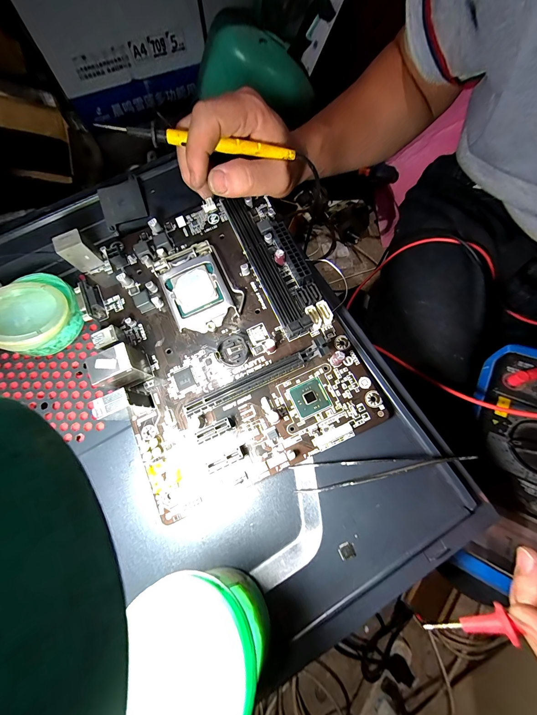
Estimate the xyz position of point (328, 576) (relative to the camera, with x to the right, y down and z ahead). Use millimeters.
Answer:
(36, 133, 167)

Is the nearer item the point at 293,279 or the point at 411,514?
the point at 411,514

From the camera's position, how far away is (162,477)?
0.613 feet

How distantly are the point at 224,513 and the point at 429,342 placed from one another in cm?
22.9

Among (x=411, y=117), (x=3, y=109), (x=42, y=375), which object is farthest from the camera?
(x=3, y=109)

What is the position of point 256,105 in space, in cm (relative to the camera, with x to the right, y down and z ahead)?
(-0.9, -18.6, 20.2)

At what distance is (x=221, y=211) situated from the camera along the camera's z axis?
0.239 metres

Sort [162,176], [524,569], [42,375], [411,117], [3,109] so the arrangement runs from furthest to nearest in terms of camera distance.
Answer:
[3,109] > [411,117] > [162,176] > [42,375] > [524,569]

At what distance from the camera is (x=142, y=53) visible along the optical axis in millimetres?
471

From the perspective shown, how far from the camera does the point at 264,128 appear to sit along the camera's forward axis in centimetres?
21.3

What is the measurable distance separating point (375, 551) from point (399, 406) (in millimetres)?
92

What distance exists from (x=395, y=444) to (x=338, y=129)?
0.979 feet

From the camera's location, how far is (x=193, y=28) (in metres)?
0.480

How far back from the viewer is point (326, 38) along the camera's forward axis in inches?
20.16

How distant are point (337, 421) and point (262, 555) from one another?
9.8 cm

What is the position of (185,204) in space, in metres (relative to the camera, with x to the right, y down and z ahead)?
(-0.076, -0.139, 0.249)

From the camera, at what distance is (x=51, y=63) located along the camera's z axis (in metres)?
0.431

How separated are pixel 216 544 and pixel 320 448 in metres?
0.092

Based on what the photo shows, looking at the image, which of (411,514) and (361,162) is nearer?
(411,514)

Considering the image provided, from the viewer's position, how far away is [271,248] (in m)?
0.223

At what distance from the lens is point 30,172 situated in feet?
1.659

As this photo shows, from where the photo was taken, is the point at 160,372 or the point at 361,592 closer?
the point at 361,592

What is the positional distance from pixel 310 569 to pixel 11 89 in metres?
0.767
